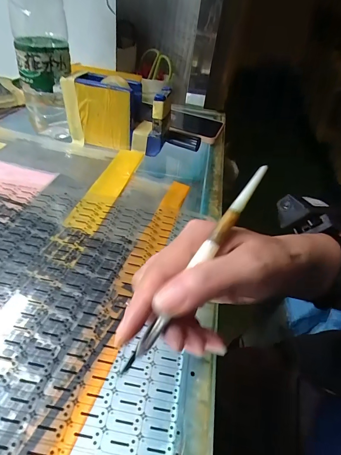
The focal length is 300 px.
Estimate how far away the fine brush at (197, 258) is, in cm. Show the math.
Edges: (266, 165), (122, 374)
True size parallel to the image plane ≈ 15.4 cm
Size in the image = √((266 − 122)² + (374 − 165)²) = 254 px
Depth = focal length × true size ÷ size in the image = 300 × 15.4 ÷ 254 = 18.2 cm
